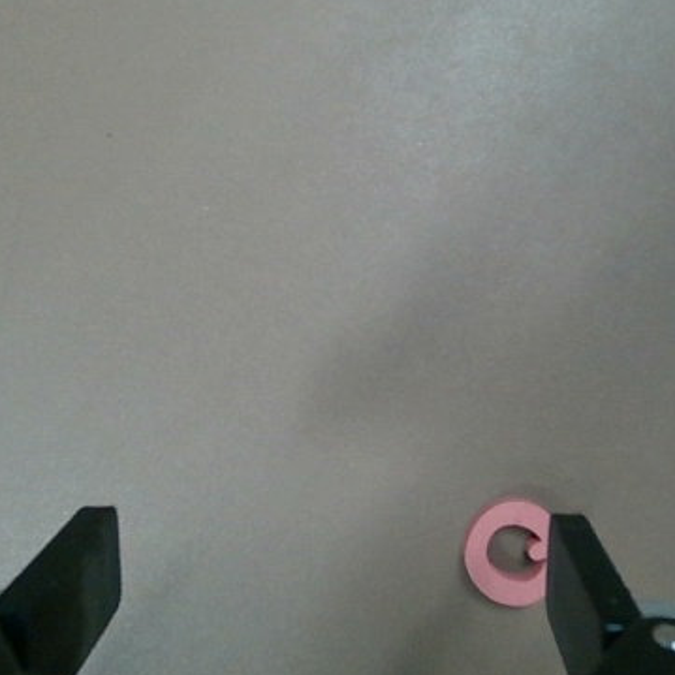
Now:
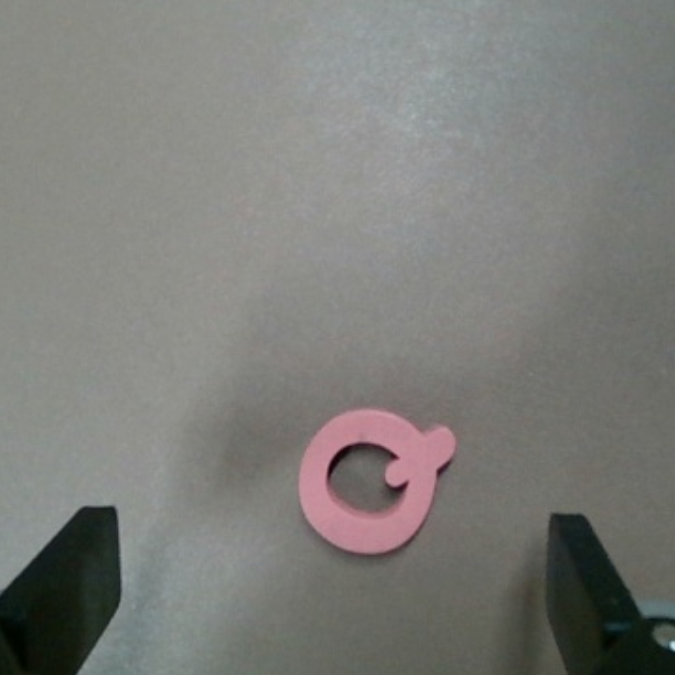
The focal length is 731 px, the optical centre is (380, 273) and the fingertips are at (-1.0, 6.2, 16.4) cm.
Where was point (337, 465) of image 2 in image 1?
[493, 539]
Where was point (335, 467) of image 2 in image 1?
[492, 540]
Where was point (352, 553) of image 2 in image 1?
[492, 601]
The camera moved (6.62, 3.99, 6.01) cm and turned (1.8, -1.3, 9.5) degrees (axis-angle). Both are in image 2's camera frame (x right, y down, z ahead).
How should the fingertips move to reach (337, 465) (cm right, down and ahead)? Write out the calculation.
Same point in image 1: (493, 539)
Lens distortion: small
With the camera's turn undone = (493, 539) rotated by (-1.8, 1.3, -9.5) degrees = (556, 542)
Disparity in x = 556 - 337 = 219 px
Pixels from centre = 556 - 380 = 176 px
Depth = (focal length × move right - pixels from centre × move ahead) / disparity = (731 × 6.62 - 176 × 6.01) / 219 = (4839.22 - 1057.76) / 219 = 3781.46 / 219 = 17.3 cm
Right of the camera = (x - centre x) × depth / focal length = (337 - 380) × 17.3 / 731 = -1.0 cm
Down from the camera = (y - centre y) × depth / focal length = (465 - 273) × 17.3 / 731 = 4.5 cm
Offset = (right, down, depth) - fingertips = (-1.0, 4.5, 17.3) - (-1.0, 6.2, 16.4) = (0.0, -1.7, 0.9) cm
Would closing now pinch that exact spot? maybe
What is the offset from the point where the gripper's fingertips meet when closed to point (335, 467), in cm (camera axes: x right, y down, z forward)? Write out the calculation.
Same point in image 1: (492, 540)
Lens distortion: small
With the camera's turn undone = (492, 540) rotated by (-1.8, 1.3, -9.5) degrees = (556, 543)
Disparity in x = 556 - 335 = 221 px
Pixels from centre = 556 - 380 = 176 px
Depth = (focal length × move right - pixels from centre × move ahead) / disparity = (731 × 6.62 - 176 × 6.01) / 221 = (4839.22 - 1057.76) / 221 = 3781.46 / 221 = 17.1 cm
Right of the camera = (x - centre x) × depth / focal length = (335 - 380) × 17.1 / 731 = -1.1 cm
Down from the camera = (y - centre y) × depth / focal length = (467 - 273) × 17.1 / 731 = 4.5 cm
Offset = (right, down, depth) - fingertips = (-1.1, 4.5, 17.1) - (-1.0, 6.2, 16.4) = (-0.1, -1.7, 0.7) cm
Would closing now pinch that exact spot? maybe
